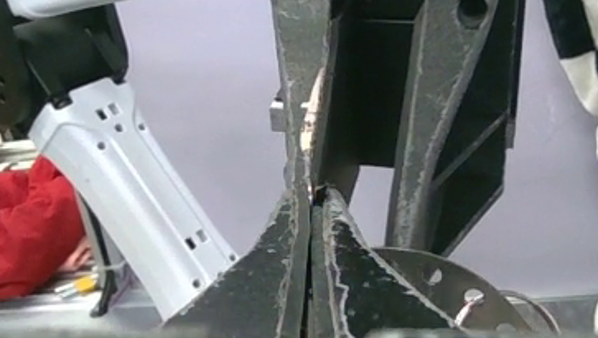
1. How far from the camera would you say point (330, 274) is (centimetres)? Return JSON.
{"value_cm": 9.7}
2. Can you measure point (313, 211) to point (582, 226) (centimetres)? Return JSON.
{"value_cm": 68.4}
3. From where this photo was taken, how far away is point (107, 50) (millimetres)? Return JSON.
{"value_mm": 485}
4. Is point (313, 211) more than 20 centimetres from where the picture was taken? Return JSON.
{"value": false}
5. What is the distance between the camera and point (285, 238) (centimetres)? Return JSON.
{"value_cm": 11.3}
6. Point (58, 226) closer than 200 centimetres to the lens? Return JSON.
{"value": true}
